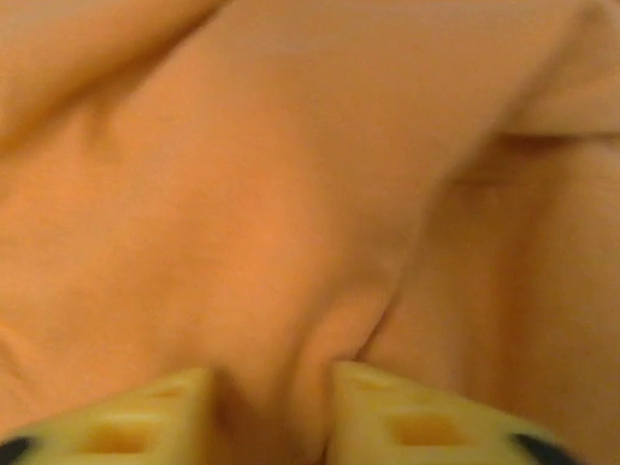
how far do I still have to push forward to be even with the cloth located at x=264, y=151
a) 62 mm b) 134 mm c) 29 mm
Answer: c
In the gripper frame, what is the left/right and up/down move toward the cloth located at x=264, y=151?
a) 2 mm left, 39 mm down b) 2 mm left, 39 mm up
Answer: b
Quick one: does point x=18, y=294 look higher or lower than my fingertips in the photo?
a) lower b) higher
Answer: b
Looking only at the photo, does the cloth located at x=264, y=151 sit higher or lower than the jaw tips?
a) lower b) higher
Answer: b
